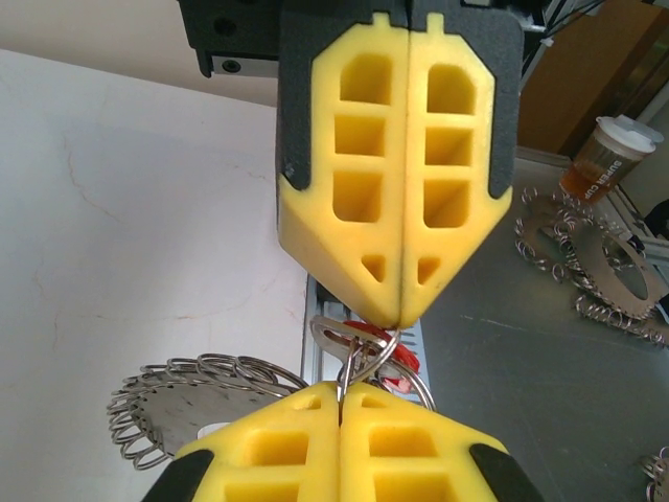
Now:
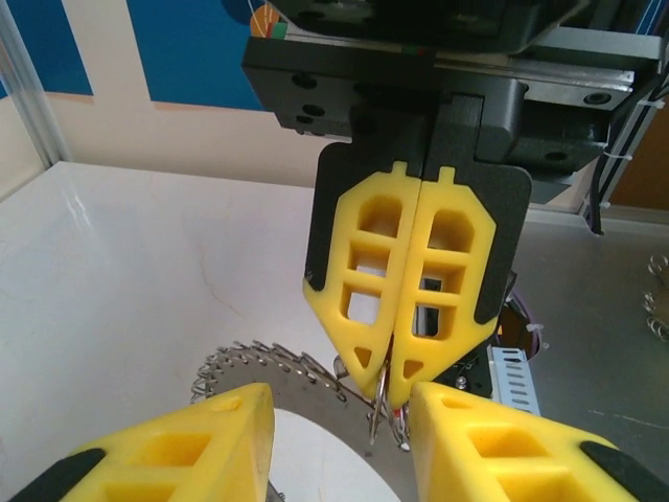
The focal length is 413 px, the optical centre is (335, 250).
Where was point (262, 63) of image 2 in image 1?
moved
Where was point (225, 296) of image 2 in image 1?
[98, 199]
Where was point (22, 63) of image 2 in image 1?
out of view
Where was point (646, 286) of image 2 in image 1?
[518, 213]
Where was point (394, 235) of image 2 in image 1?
moved
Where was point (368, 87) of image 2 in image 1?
moved
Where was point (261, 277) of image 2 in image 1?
[143, 182]
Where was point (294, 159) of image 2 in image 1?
[186, 57]
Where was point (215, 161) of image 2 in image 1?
[88, 48]
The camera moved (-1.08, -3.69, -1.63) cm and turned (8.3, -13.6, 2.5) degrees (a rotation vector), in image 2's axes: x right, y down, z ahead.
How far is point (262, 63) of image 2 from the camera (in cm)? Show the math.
In image 1: it moved, so can't triangulate
Depth ≈ 10.3 cm
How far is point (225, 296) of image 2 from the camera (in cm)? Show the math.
In image 1: (98, 199)
Lens distortion: small
Corrected for the turn = (98, 199) rotated by (-8.3, 13.6, -2.5) degrees = (215, 269)
Parallax in y = 269 − 296 = -27 px
Pixels from centre = 269 − 250 = 19 px
Depth = (focal length × move down − pixels from centre × move ahead) ÷ parallax = (413 × (-3.69) − 19 × (-1.63)) ÷ (-27) = (-1523.97 − (-30.97)) ÷ (-27) = -1493 ÷ (-27) = 55.3 cm
